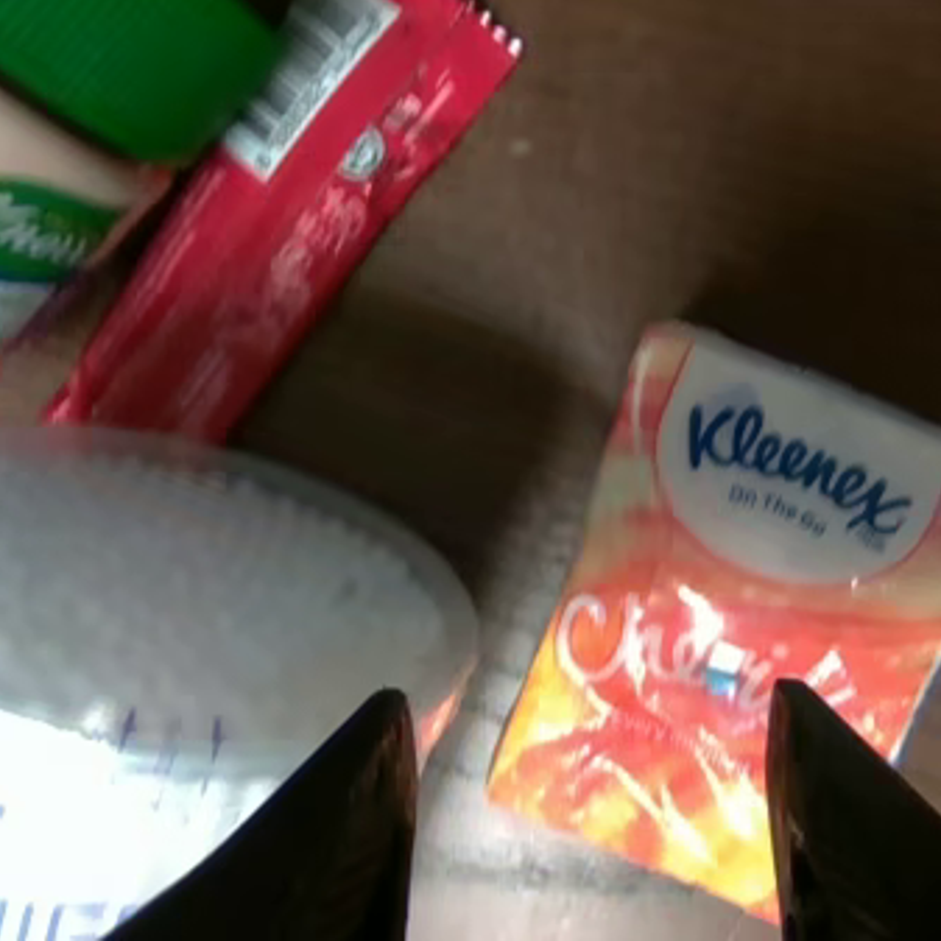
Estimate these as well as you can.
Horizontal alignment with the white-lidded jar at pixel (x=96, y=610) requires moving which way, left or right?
left

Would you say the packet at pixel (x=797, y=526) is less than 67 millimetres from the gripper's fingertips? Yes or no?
yes

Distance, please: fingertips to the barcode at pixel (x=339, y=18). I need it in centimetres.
11.1

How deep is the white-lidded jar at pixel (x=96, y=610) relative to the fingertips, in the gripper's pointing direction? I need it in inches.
0.5

